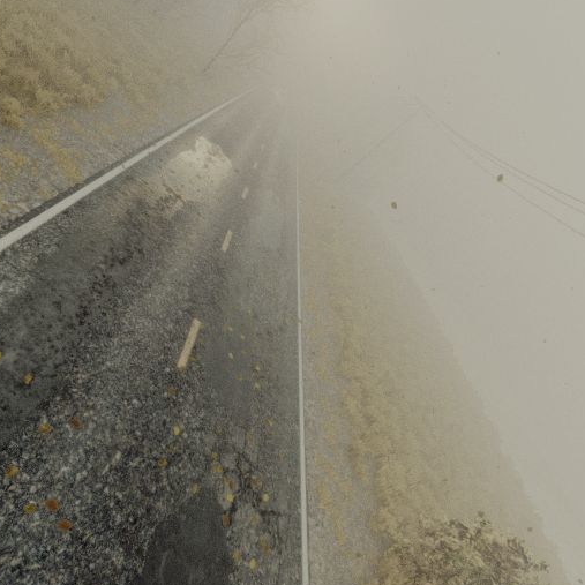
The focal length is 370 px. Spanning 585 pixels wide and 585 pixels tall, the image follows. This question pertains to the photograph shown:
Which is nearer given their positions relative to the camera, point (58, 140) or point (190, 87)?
point (58, 140)

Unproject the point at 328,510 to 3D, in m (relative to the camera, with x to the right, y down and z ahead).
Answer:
(0.76, 4.70, 8.40)

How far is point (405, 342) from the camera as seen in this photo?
2317cm

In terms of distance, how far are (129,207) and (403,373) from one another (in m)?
14.6

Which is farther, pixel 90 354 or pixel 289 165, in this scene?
pixel 289 165

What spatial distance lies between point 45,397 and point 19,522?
1438 mm

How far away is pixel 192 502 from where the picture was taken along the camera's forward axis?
18.8 feet

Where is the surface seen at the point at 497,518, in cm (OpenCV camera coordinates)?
(841, 922, 1620)

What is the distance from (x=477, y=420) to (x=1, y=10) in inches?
1199

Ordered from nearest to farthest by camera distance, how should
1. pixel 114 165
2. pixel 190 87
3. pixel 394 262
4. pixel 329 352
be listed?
pixel 114 165 → pixel 329 352 → pixel 190 87 → pixel 394 262

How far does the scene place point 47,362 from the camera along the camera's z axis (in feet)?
17.1

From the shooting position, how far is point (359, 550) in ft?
28.2

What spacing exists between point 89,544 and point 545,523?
2936 centimetres

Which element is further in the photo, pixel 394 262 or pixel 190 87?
pixel 394 262

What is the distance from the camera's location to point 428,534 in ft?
33.4

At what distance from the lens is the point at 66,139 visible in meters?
8.86

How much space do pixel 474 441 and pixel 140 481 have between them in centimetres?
2058

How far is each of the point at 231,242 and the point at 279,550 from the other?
27.2 ft

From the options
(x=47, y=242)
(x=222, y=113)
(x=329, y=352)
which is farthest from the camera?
(x=222, y=113)
